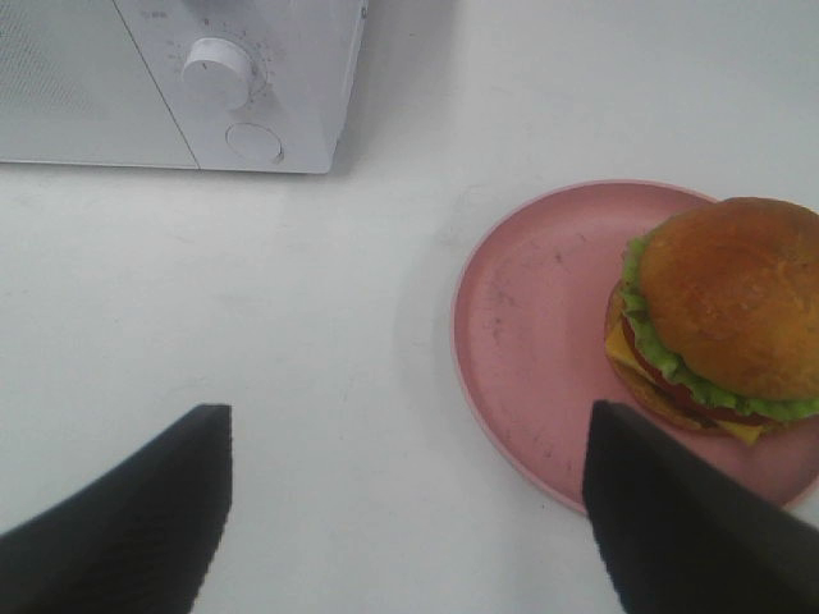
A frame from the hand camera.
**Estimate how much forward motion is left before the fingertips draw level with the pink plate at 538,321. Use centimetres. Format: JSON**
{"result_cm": 24.9}

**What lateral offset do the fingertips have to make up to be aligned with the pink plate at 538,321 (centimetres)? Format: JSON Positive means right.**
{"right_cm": 8.3}

